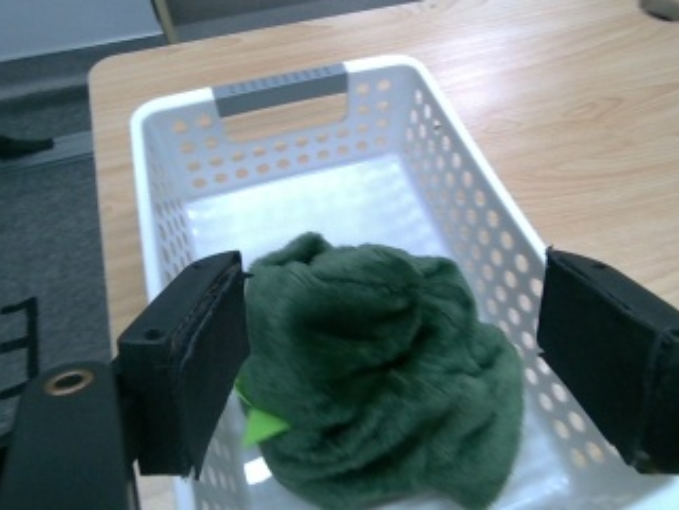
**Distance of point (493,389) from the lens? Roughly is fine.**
Relative to the camera, point (493,389) sits at a depth of 18 cm.

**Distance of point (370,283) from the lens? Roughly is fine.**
Relative to the camera, point (370,283) sits at a depth of 18 cm.

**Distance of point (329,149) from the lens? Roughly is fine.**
Relative to the camera, point (329,149) sits at a depth of 31 cm.

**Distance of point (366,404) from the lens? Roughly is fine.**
Relative to the camera, point (366,404) sits at a depth of 17 cm.

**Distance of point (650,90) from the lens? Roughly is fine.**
Relative to the camera, point (650,90) sits at a depth of 39 cm.

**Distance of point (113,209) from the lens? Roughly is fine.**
Relative to the camera, point (113,209) sits at a depth of 31 cm.

